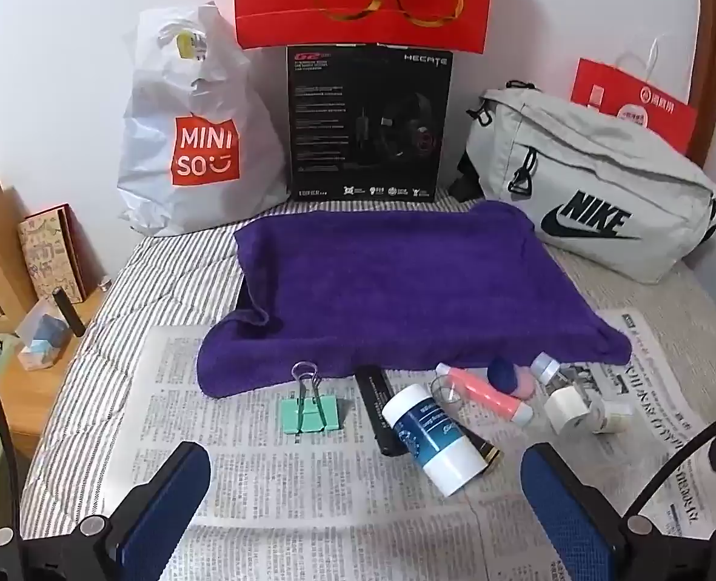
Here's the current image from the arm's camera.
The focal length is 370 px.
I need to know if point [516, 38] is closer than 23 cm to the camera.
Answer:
nope
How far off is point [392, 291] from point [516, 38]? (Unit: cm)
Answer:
46.4 cm
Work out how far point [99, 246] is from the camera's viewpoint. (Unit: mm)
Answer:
Depth: 642 mm.
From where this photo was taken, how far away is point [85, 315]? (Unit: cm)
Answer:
Depth: 61.2 cm.
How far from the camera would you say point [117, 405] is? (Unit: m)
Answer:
0.270 m from the camera.
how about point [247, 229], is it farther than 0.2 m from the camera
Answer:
yep
